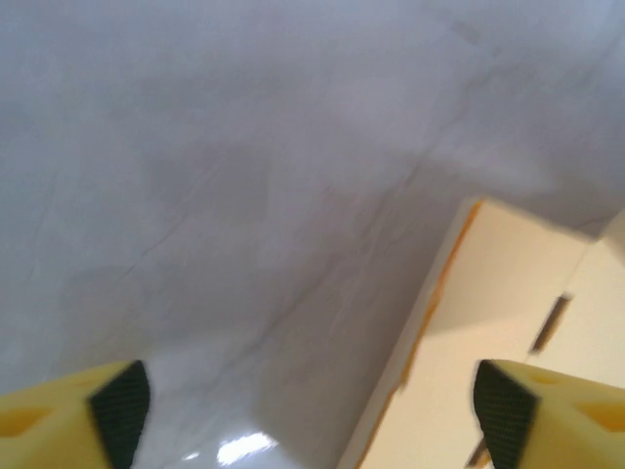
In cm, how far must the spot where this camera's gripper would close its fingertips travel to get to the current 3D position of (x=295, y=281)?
2.7

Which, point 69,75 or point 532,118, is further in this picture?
point 532,118

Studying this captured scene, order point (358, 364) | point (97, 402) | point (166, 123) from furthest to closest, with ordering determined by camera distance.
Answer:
point (358, 364) > point (166, 123) > point (97, 402)

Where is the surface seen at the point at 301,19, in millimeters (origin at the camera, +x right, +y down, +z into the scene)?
(-1, -56, 99)

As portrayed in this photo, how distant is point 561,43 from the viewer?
118mm

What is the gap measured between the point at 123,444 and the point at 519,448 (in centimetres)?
8.2

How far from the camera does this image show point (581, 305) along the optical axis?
129mm

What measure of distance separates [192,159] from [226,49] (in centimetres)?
2.9

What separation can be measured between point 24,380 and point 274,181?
0.263 feet

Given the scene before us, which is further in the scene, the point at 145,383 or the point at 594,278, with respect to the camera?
the point at 594,278

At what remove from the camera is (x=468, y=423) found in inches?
5.01

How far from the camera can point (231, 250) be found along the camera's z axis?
0.102 meters

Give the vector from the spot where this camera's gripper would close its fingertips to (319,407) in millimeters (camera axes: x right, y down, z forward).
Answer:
(3, 17, 22)

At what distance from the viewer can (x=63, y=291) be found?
9.4 centimetres

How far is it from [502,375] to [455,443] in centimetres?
6.2

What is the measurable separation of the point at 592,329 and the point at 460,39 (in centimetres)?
10.7

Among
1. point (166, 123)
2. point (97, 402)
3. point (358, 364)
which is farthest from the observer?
point (358, 364)

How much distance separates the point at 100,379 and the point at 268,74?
8.1 cm

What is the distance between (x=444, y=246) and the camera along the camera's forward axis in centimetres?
11.8

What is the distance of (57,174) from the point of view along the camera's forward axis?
0.296 ft

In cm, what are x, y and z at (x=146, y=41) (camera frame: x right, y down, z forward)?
(-3.8, -4.7, 9.1)

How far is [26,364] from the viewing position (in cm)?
9.4

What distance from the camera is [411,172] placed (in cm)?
11.2

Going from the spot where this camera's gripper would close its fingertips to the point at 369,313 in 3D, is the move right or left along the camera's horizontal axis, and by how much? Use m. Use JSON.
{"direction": "right", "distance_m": 0.018}

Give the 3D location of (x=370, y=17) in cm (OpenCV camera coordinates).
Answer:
(1.7, -5.9, 10.3)

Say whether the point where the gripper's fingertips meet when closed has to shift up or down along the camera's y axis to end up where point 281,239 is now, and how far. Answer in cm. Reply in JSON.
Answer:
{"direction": "up", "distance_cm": 3.4}

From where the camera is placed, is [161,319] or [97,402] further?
[161,319]
